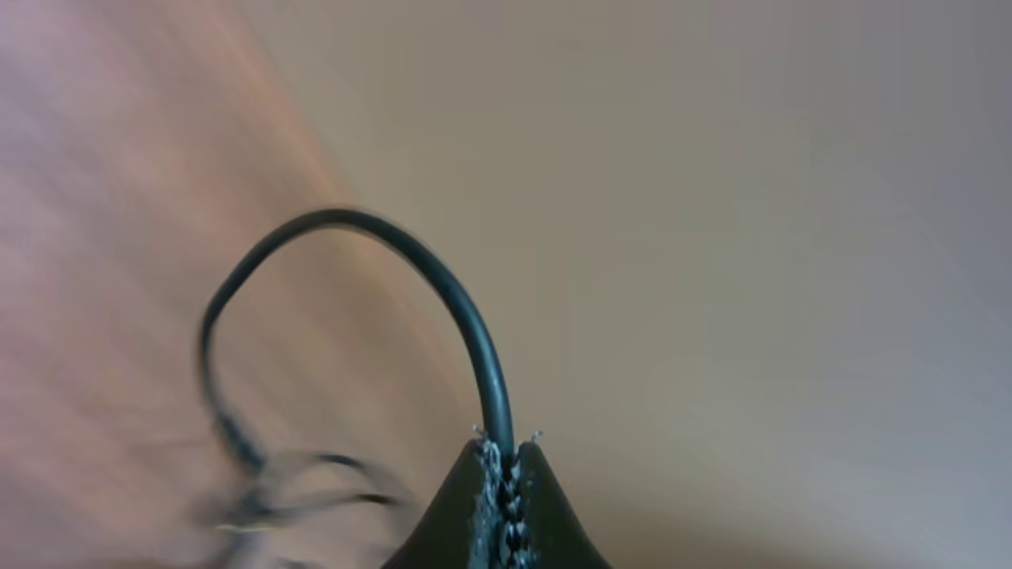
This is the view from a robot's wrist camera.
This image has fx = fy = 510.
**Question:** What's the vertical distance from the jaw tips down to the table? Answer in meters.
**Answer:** 0.401

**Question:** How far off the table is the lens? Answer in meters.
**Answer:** 0.451

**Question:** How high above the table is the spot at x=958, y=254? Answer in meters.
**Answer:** 0.599

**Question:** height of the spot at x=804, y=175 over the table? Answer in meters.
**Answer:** 0.490

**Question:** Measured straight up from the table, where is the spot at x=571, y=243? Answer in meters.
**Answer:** 0.269

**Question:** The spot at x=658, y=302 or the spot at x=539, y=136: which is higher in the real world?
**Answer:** spot at x=658, y=302

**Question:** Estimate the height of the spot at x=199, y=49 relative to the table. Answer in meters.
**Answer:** 0.000

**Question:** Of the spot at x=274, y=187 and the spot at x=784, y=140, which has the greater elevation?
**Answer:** spot at x=784, y=140

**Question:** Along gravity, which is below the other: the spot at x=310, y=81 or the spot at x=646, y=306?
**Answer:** spot at x=310, y=81

